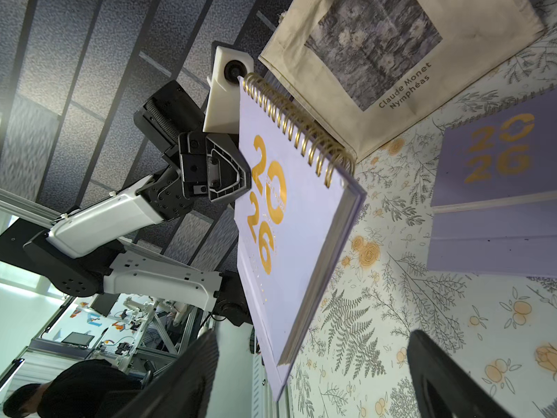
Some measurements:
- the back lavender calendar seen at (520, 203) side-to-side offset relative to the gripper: Right by 227 mm
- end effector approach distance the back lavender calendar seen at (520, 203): 168 mm
